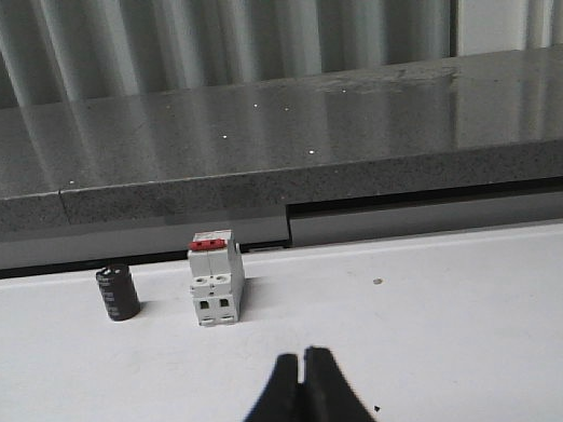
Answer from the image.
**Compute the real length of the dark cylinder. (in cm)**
5.2

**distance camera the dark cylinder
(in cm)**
48.0

